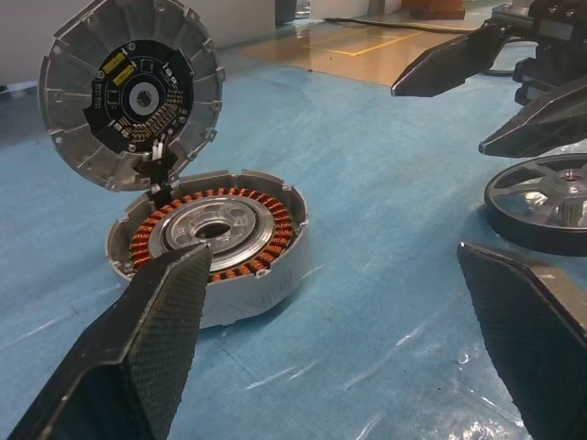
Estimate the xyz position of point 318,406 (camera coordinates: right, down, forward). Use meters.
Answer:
(0.009, 0.067, 0.131)

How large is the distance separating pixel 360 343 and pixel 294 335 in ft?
0.092

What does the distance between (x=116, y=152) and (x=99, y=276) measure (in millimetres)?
68

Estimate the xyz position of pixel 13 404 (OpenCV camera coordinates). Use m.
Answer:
(-0.108, 0.070, 0.137)

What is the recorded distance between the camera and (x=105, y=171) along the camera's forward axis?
0.559 feet

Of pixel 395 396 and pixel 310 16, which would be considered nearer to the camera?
pixel 395 396

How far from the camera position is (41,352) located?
0.507 feet

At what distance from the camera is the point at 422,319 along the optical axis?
6.27 inches

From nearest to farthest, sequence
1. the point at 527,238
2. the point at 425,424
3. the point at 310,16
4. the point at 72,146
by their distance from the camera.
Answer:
the point at 425,424, the point at 72,146, the point at 527,238, the point at 310,16

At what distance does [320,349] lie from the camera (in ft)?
0.490

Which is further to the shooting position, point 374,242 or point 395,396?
point 374,242

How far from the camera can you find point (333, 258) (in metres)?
0.193

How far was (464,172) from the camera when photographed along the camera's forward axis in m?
0.258

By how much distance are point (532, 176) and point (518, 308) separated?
18.2 centimetres

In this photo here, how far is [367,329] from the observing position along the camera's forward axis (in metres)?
0.157

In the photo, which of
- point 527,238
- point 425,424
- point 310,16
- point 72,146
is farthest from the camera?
point 310,16

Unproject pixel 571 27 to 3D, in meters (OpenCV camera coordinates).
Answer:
(0.135, -0.095, 0.176)

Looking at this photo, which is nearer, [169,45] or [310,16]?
[169,45]

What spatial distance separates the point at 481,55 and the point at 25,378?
0.275 metres

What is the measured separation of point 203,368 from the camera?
0.145 m

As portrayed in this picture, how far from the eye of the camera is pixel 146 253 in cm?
16.4

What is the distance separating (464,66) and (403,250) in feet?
0.367

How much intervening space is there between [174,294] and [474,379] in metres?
0.120
